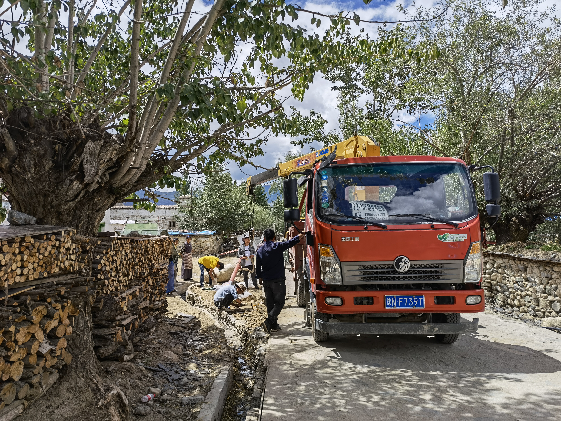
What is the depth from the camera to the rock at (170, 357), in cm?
594.5
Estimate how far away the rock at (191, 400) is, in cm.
442.6
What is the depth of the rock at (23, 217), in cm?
400.8
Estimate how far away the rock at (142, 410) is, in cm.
413.3
